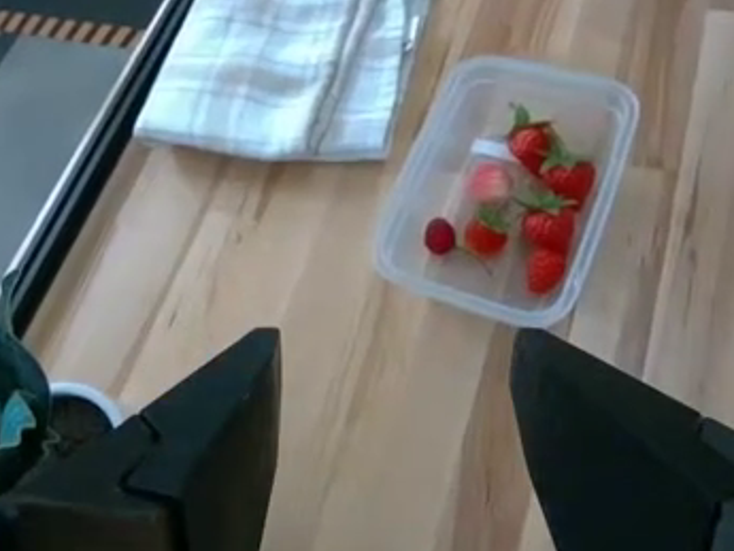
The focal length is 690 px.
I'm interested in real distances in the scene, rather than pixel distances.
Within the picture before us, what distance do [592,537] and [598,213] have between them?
339 millimetres

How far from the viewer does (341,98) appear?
51.0cm

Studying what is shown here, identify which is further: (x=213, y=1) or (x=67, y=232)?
(x=213, y=1)

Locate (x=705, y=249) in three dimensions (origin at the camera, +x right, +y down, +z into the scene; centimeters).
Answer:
(20.8, -1.6, 42.8)

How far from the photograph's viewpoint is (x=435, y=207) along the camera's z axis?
47.4 centimetres

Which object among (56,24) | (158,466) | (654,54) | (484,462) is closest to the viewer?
(158,466)

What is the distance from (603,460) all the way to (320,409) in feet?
1.187

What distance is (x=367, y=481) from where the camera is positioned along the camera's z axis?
0.408 meters

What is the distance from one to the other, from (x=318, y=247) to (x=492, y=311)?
141 mm

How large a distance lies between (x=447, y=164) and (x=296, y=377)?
18.1 cm

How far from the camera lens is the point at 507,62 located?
0.466 m

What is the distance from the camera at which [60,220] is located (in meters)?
0.516

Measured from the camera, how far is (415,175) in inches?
19.05

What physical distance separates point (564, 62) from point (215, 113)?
261mm

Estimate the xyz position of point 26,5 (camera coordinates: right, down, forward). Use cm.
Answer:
(-103.6, -82.2, 201.8)

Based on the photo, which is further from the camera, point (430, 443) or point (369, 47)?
point (369, 47)

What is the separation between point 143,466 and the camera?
0.206ft

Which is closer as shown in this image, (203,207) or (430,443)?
(430,443)

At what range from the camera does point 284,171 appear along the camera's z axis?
511 millimetres

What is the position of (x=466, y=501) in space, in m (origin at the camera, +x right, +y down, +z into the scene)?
(0.056, 0.126, 0.393)

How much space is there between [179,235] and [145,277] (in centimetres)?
3.9

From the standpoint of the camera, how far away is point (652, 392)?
0.084 m

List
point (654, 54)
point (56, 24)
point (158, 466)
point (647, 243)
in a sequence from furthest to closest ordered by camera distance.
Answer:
point (56, 24)
point (654, 54)
point (647, 243)
point (158, 466)
